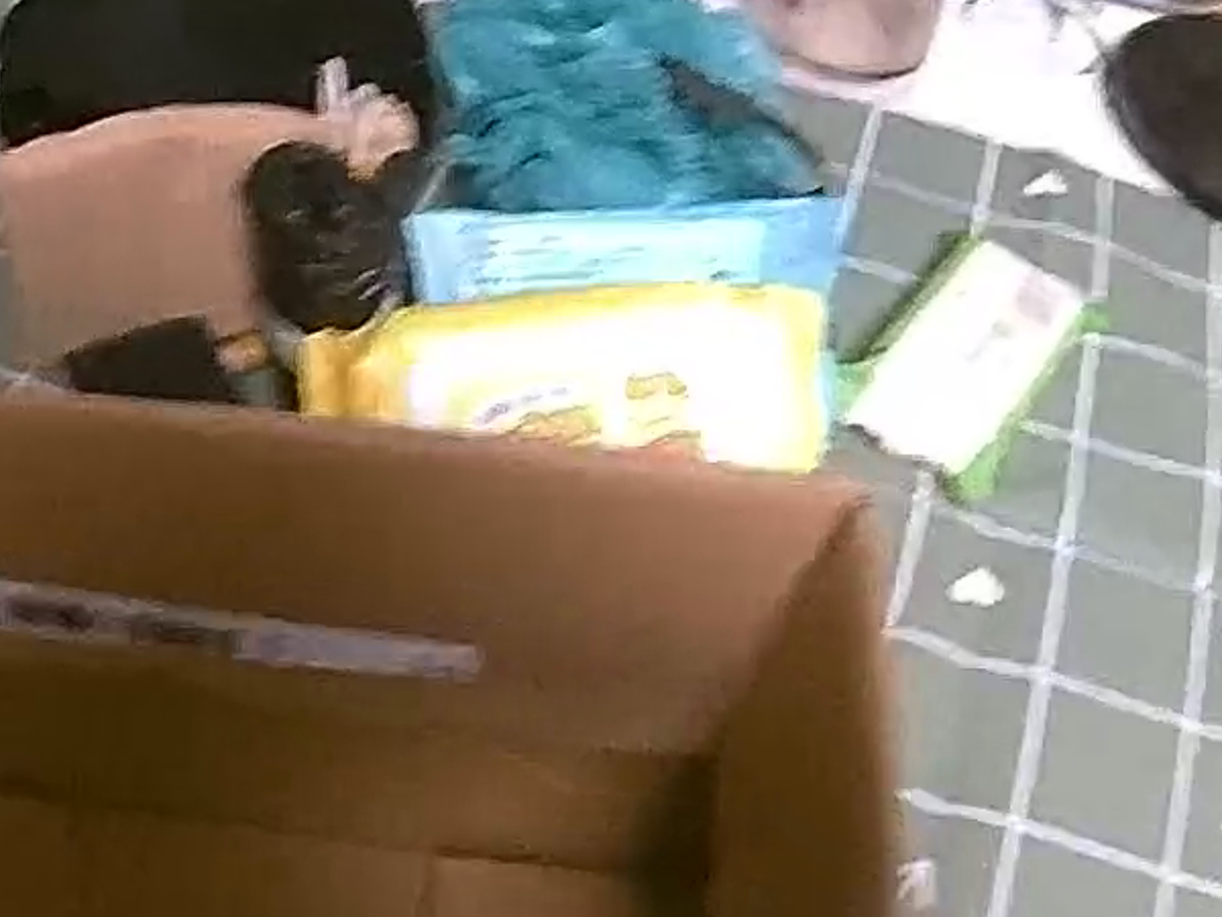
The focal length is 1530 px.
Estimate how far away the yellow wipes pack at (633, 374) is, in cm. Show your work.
Real span ≈ 14.5 cm
Opposite edges: (298, 365), (823, 380)
Apparent span = √((823 - 298)² + (380 - 365)²) = 525 px
Distance from the camera = focal length × real span / apparent span = 1530 × 14.5 / 525 = 42.3 cm
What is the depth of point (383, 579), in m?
0.27
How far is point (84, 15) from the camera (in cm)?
41.6
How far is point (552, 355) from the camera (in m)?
0.40
